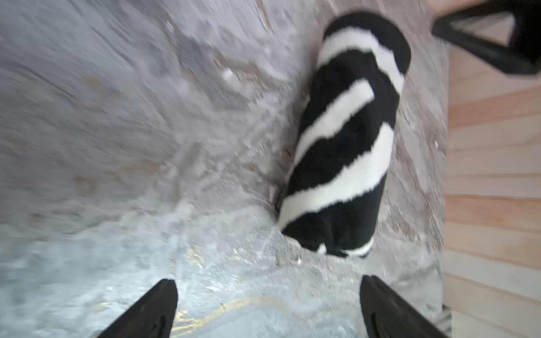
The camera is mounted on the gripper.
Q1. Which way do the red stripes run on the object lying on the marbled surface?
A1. Its stripes are black and white, not red; they run diagonally.

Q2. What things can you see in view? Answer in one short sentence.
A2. I can see a black-and-white striped object on a grey marbled surface, pale wooden boards to the right, a dark object in the top right corner, and my black gripper tips at the bottom.

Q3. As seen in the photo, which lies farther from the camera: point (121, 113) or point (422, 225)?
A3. point (422, 225)

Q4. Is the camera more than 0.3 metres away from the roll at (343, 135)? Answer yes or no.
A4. no

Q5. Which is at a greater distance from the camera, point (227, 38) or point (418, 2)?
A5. point (418, 2)

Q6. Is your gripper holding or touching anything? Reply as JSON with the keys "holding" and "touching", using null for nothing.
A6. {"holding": null, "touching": null}

